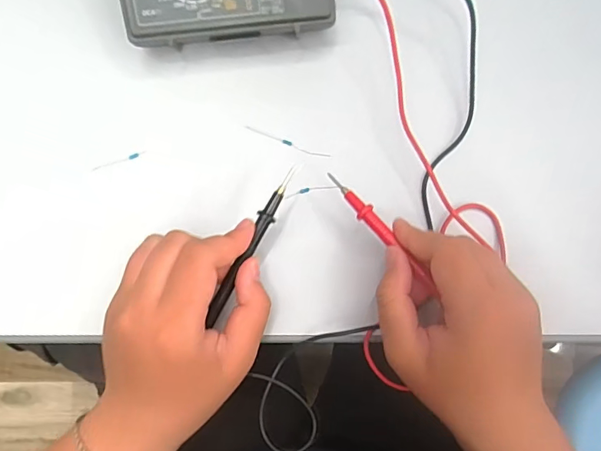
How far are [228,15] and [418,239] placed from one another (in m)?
0.17

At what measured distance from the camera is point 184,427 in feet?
0.81

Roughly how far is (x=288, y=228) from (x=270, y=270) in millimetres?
29

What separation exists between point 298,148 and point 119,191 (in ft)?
0.38

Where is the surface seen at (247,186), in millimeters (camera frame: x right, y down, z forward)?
(-33, -23, 303)

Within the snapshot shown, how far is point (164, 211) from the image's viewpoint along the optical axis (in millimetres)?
303

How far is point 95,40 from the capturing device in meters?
0.32

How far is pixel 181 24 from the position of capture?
0.951 ft

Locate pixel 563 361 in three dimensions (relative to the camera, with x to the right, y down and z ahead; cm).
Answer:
(33.7, 17.4, 55.7)

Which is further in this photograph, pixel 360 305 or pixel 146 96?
pixel 146 96

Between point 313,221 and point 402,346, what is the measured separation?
0.338 feet

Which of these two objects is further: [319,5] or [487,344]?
[319,5]

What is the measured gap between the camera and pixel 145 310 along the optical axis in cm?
22.3

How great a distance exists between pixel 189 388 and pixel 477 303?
15.2 centimetres

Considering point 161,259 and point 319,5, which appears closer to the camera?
point 161,259

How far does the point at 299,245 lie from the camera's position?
297mm

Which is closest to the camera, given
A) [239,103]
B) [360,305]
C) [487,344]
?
[487,344]

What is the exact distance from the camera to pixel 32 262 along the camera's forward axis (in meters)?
0.31

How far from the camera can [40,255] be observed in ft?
1.00

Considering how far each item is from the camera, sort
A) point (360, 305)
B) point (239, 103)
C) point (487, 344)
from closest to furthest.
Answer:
point (487, 344) → point (360, 305) → point (239, 103)

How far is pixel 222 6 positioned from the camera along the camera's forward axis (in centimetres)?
28.8

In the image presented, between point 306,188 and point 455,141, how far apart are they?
0.10 meters

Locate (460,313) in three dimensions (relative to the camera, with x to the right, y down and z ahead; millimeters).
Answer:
(79, 44, 218)
